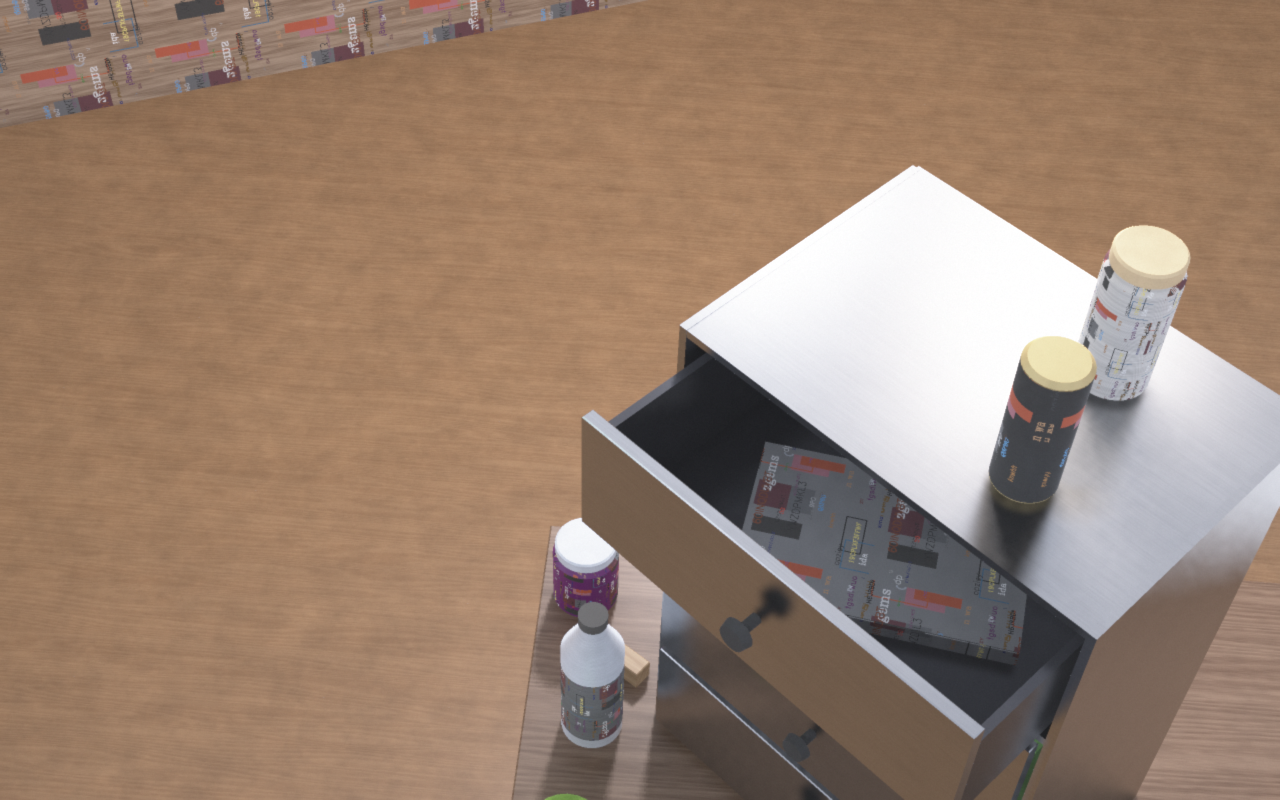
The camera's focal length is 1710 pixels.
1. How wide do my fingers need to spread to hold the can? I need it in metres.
0.05m.
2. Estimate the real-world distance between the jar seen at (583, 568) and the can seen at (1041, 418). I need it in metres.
0.74m.
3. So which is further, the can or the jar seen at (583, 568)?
The jar.
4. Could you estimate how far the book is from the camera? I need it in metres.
1.40m.
